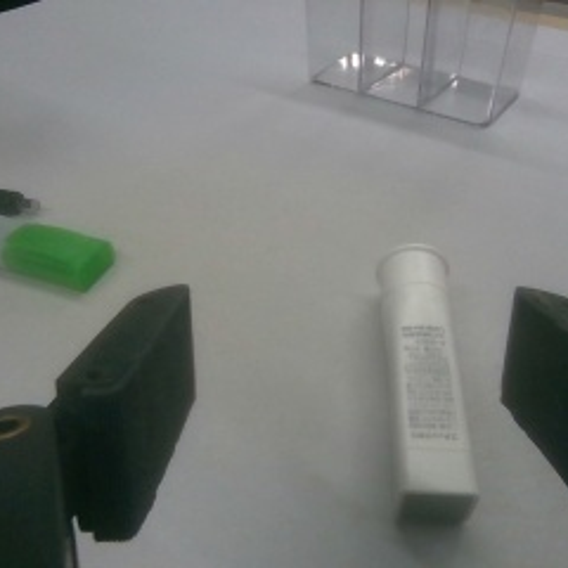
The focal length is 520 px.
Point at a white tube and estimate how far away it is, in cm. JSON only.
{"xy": [434, 460], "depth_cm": 13.3}
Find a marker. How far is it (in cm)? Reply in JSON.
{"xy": [39, 252], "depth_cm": 21.1}
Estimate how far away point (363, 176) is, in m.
0.265
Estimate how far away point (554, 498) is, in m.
0.145
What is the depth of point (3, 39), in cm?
43.2
